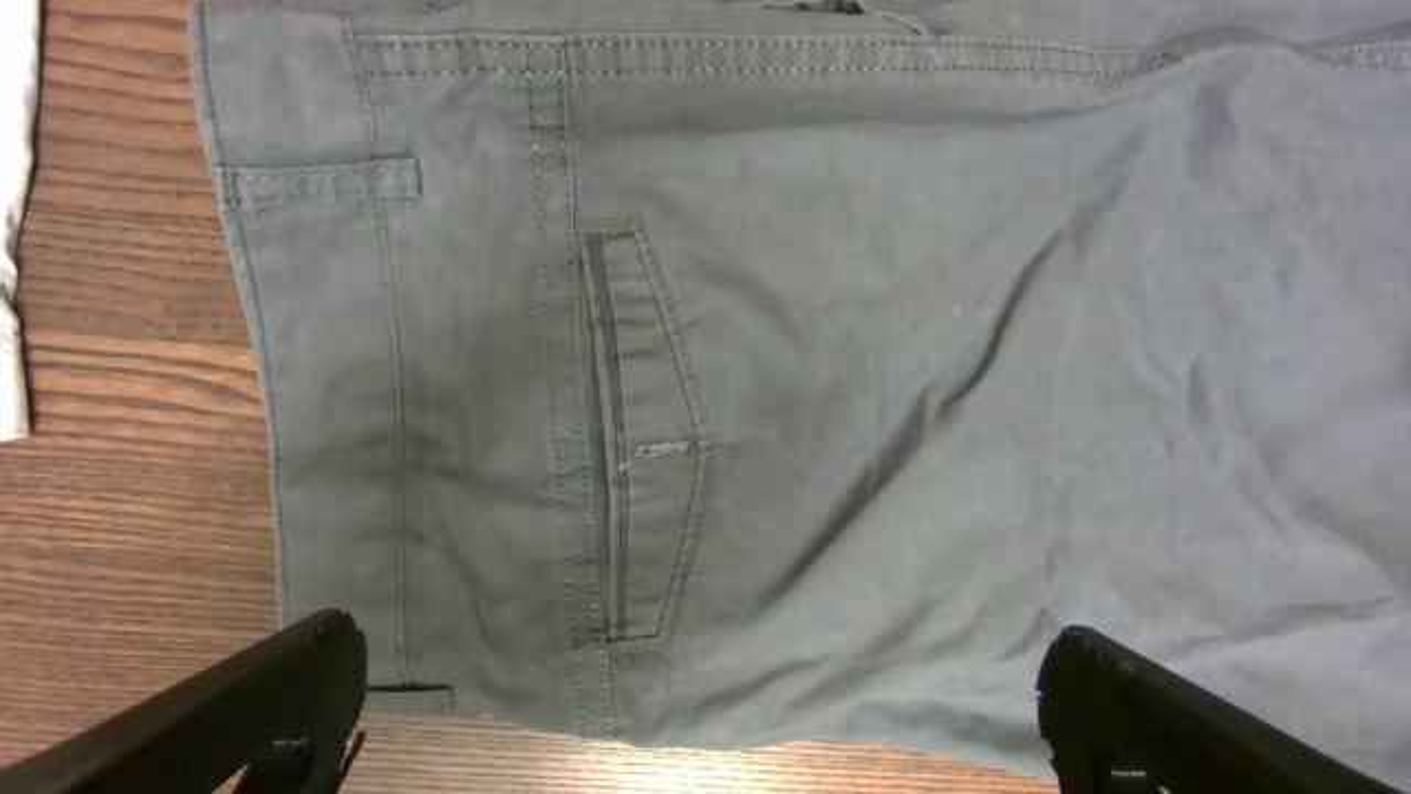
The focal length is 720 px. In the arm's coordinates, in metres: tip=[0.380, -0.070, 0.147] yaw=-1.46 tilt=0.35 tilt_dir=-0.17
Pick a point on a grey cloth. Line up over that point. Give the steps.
Grey cloth: pixel (834, 340)
Where the gripper would land: (661, 446)
Error right in the image ≈ 0.059 m
Error up in the image ≈ 0.036 m
Image right, in the arm's axes = (cos(yaw), sin(yaw)) = (cos(-1.46), sin(-1.46)) = (0.111, -0.994)
Image up, in the arm's axes = (-sin(yaw), cos(yaw)) = (0.994, 0.111)
Move = error right × image right + error up × image up = 0.059 × (0.111, -0.994) + 0.036 × (0.994, 0.111) = (0.042, -0.055) m
Target = tip + move = (0.380, -0.070) + (0.042, -0.055) = (0.422, -0.125) m
Distance to move = √(0.042² + (-0.055)²) = 0.069 m
Lined up already (within 0.02 m)? 0.069 ≥ 0.02, so no
